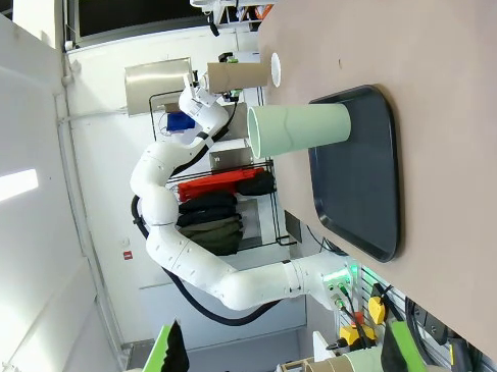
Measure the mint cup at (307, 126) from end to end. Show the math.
True span ≈ 17.1 cm
Endpoints: (249, 133), (350, 122)
Span in pixels = √((350 − 249)² + (133 − 122)²) = 102 px
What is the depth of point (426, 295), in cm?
46.0
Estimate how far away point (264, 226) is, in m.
4.648
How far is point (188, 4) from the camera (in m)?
3.700
